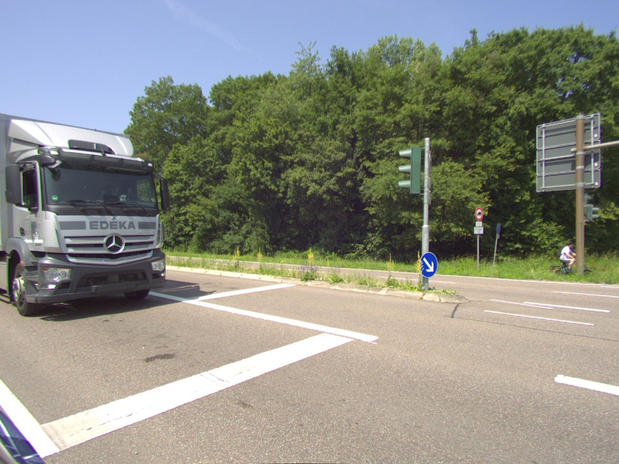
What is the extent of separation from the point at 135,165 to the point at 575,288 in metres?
13.6

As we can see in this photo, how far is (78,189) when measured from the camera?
350 inches

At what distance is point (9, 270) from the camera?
7564mm

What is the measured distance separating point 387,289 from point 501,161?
704 inches

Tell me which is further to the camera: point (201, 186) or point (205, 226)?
point (201, 186)

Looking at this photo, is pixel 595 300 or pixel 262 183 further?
pixel 262 183

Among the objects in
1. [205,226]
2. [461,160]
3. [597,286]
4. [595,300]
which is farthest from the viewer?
[205,226]

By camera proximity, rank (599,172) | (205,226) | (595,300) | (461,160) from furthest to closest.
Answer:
1. (205,226)
2. (461,160)
3. (599,172)
4. (595,300)

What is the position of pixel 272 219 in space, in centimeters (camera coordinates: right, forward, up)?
(-325, 3405, 110)

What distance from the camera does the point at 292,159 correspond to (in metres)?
31.4

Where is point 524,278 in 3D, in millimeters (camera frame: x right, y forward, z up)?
(8741, 15764, -1861)

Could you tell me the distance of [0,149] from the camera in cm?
791

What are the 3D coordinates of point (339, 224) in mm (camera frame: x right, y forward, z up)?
(2307, 30325, 560)

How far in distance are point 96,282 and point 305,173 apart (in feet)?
73.4

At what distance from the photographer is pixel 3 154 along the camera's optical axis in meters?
7.95

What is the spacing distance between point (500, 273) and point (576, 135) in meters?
6.24

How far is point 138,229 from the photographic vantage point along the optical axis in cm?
796

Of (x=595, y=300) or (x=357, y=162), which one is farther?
(x=357, y=162)

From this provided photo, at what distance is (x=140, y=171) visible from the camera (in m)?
8.32

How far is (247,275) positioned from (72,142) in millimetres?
6268

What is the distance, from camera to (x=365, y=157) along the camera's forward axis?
30.3 meters

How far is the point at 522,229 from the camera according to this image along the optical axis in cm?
2565

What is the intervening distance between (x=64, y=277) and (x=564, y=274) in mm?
18231
